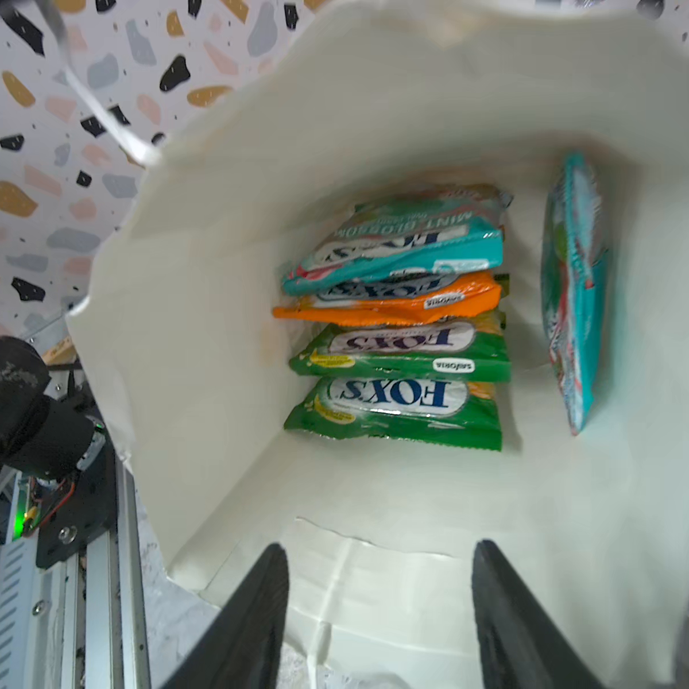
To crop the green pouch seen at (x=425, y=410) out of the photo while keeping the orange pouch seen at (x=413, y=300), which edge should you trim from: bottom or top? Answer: bottom
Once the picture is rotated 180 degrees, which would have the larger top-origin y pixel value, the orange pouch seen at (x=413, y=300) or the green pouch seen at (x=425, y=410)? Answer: the orange pouch
